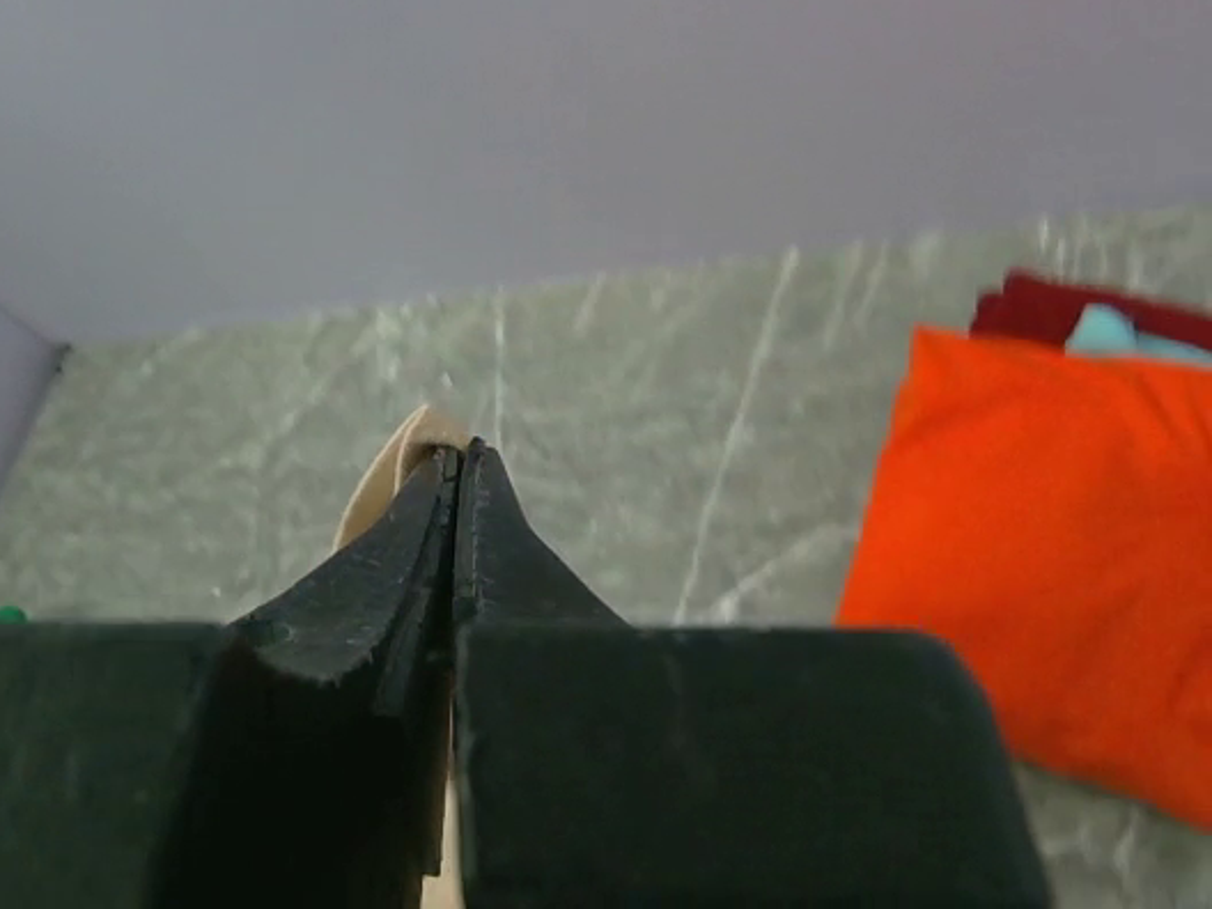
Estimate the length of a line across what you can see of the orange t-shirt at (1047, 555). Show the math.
Physical span ≈ 20.0 cm
Opposite edges: (1019, 757), (1076, 357)
Span in pixels = √((1076 - 1019)² + (757 - 357)²) = 404 px
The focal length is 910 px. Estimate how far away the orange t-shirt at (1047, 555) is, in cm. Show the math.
Distance from the camera = focal length · physical span / span in pixels = 910 · 20.0 / 404 = 45.0 cm
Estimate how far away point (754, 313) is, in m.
0.655
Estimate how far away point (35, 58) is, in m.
0.650
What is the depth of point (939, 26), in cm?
50.0
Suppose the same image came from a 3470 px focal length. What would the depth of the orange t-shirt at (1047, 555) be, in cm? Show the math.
Distance from the camera = focal length · physical span / span in pixels = 3470 · 20.0 / 404 = 171.8 cm
